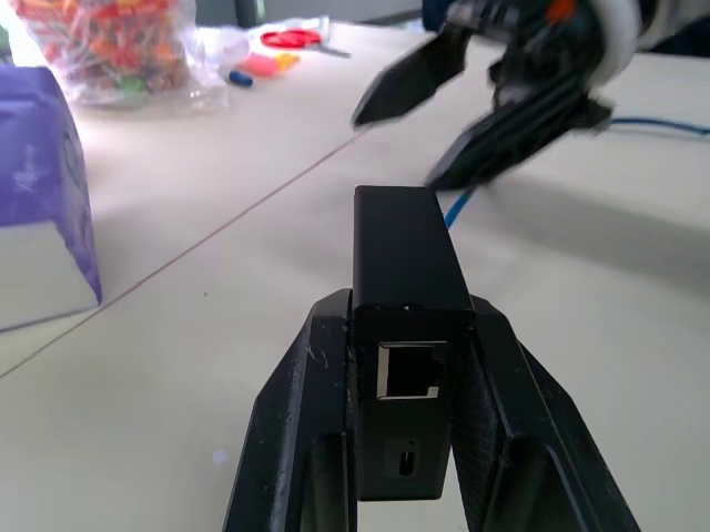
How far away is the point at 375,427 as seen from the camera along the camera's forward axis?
0.081 metres

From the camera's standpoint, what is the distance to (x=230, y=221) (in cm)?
25.7

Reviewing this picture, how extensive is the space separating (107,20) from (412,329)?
1.217 ft

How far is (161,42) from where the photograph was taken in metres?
0.362

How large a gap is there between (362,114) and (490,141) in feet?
0.275

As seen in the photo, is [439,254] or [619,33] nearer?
[439,254]

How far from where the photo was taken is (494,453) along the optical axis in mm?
61

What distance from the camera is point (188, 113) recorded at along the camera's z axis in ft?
1.160

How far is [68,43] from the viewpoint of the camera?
31.5 cm

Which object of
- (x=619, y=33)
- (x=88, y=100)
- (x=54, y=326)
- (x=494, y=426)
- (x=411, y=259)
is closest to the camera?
(x=494, y=426)

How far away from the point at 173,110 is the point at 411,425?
351 millimetres

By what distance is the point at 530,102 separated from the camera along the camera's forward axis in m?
0.159

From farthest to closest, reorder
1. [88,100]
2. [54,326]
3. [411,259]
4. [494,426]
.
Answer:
1. [88,100]
2. [54,326]
3. [411,259]
4. [494,426]

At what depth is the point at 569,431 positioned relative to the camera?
0.060 metres

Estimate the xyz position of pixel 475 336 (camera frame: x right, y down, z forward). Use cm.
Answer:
(2.0, 1.1, 7.1)

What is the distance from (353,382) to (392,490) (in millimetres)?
34

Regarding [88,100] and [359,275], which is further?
[88,100]

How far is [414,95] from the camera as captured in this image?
0.230m

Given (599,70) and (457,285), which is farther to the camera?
(599,70)

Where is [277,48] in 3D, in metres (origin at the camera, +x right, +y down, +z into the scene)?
(-0.094, -0.281, 0.548)

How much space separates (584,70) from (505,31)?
0.036 m

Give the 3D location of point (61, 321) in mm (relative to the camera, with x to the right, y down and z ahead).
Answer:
(-135, 24, 202)

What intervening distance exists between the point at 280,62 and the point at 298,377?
0.492 meters
